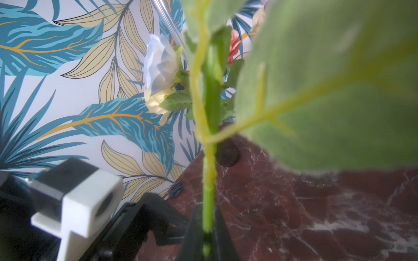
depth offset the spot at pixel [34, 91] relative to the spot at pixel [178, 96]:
7.3 inches
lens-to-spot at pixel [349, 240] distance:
12.0 inches
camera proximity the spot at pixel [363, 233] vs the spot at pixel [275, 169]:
The spot at pixel [363, 233]
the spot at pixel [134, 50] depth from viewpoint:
24.1 inches
